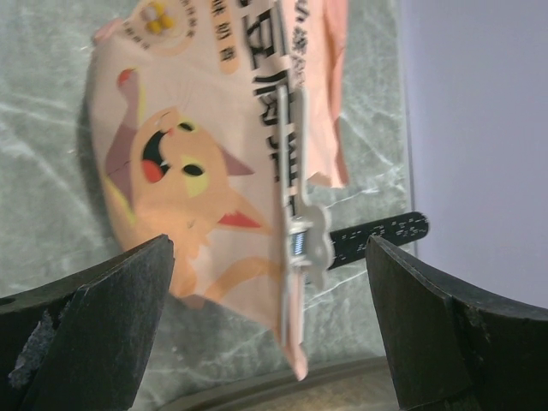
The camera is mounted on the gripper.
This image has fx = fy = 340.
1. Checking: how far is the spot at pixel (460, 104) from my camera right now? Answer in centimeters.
43.7 cm
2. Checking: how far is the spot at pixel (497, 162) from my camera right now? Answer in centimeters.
40.6 cm
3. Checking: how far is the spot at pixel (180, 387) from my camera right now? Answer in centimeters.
30.8 cm
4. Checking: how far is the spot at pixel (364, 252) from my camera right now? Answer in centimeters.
39.1 cm
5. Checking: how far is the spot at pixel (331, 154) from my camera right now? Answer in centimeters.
24.8 cm
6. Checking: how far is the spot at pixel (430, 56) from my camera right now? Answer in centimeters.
46.6 cm
